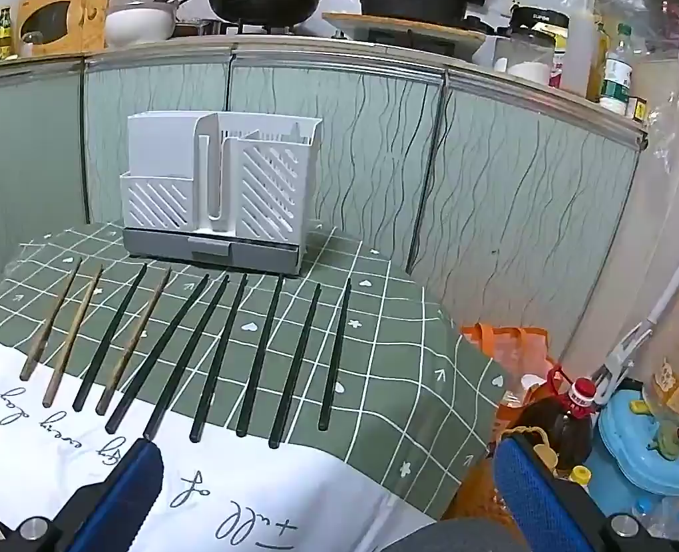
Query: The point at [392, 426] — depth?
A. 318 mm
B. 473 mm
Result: A
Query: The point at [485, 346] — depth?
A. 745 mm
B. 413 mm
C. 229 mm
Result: A
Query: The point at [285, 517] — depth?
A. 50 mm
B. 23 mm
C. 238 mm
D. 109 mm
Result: C
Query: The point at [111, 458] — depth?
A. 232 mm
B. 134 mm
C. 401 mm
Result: A
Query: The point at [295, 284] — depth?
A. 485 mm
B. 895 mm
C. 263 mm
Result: A
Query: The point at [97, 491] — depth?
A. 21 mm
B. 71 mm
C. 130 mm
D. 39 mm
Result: B
